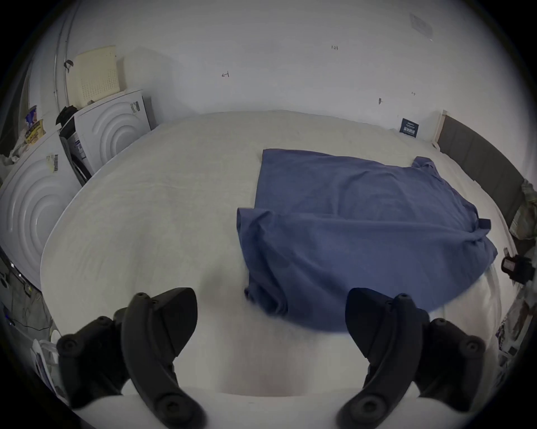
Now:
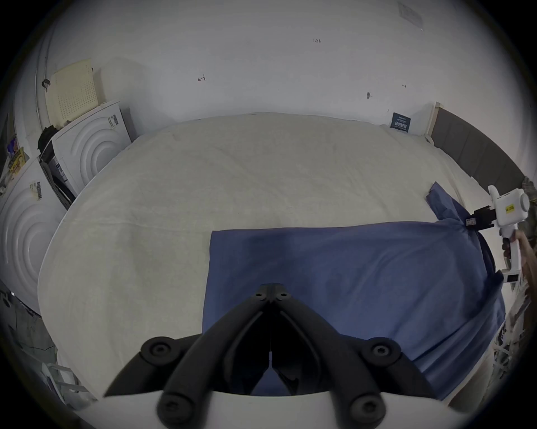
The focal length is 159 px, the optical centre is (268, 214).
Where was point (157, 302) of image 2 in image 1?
[197, 247]
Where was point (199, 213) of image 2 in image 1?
[239, 178]
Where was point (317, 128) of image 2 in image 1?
[333, 126]
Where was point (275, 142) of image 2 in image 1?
[299, 134]
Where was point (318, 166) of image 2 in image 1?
[338, 153]
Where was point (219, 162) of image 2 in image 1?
[251, 144]
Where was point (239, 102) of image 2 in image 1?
[259, 100]
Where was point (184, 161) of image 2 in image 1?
[216, 142]
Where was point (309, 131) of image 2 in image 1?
[327, 128]
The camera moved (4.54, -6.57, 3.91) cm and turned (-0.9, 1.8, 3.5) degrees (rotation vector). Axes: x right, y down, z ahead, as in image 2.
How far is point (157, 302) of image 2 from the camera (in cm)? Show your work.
In image 1: (197, 247)
Lens distortion: too large to triangulate
Depth by eye ≈ 15.0 cm
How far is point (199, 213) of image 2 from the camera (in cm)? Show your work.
In image 1: (239, 178)
Lens distortion: small
Without the rotation = (239, 178) rotated by (0.9, -1.8, -3.5) degrees = (231, 177)
Shift in y = 177 − 213 = -36 px
Pixels from centre = 177 − 214 = -37 px
Depth = (focal length × move down − pixels from centre × move ahead) ÷ shift = (159 × (-6.57) − (-37) × 3.91) ÷ (-36) = (-1044.63 − (-144.67)) ÷ (-36) = -899.96 ÷ (-36) = 25.0 cm
